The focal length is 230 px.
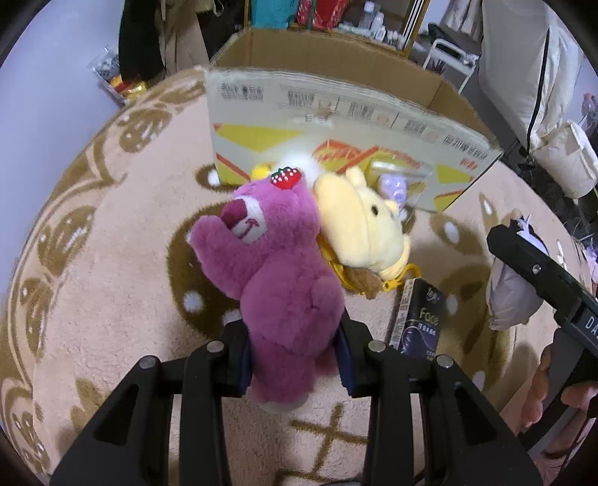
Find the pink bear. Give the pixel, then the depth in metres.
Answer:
(276, 268), 0.092 metres

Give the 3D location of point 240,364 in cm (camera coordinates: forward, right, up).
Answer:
(7.1, -1.9, -4.2)

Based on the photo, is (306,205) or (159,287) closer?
(306,205)

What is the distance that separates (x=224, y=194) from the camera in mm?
197

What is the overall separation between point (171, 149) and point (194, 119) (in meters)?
0.06

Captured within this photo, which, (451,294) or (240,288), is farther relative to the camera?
(451,294)

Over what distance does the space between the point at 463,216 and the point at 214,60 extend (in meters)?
0.31

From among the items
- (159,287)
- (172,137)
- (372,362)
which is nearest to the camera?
(372,362)

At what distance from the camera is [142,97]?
30.1 cm

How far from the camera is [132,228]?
0.569 feet

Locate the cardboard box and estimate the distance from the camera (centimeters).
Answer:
(336, 112), 12.6 centimeters

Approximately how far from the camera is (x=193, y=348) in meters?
0.14

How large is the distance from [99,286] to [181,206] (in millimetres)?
109

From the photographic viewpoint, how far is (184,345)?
0.14 m

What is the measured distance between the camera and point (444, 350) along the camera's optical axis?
168 millimetres

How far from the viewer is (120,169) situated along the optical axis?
8.37 inches

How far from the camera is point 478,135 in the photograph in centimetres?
12.2

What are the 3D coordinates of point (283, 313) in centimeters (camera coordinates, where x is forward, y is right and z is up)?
(8.2, -0.4, -2.6)

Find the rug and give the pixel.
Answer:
(112, 298)
